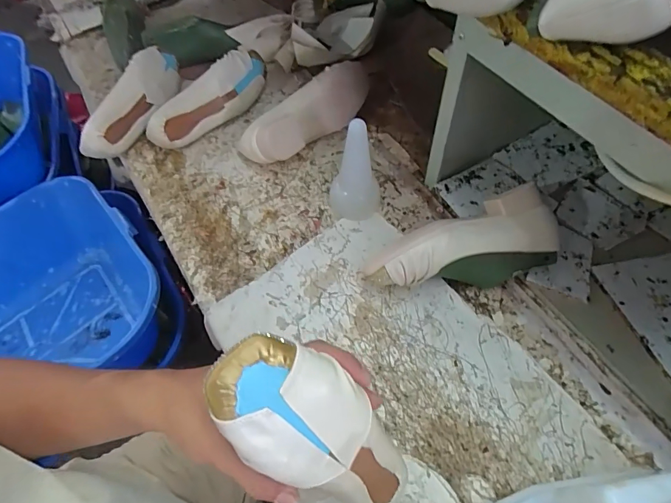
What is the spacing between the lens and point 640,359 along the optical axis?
0.436 m

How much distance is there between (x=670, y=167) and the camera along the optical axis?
0.965ft

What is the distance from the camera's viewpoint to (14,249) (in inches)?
36.09

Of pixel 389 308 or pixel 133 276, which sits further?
pixel 133 276

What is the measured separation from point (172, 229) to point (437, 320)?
36.7 cm

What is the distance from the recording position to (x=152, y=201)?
59.2cm

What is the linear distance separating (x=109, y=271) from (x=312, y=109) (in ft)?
1.980

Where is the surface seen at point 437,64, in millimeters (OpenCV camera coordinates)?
(176, -323, 701)

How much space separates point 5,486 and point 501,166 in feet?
1.995

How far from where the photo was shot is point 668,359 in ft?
1.410

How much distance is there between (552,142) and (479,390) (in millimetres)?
386

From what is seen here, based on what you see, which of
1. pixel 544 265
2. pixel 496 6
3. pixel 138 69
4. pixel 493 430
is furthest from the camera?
pixel 138 69

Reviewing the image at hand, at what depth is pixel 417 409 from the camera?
1.387 ft

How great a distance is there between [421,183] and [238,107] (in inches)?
12.46

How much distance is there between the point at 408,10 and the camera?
80.7 cm

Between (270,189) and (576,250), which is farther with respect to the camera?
(270,189)

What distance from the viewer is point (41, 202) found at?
90.0 cm

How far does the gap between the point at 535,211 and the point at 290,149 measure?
0.324 metres

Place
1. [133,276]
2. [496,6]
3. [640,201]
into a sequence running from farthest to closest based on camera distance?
[133,276] → [640,201] → [496,6]

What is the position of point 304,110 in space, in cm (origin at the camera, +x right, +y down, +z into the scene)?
(-4.4, -20.7, 60.5)

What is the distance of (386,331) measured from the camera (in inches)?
18.42

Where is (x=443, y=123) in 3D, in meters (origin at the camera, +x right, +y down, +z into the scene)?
(0.129, -0.154, 0.486)

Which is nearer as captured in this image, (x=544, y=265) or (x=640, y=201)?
(x=544, y=265)
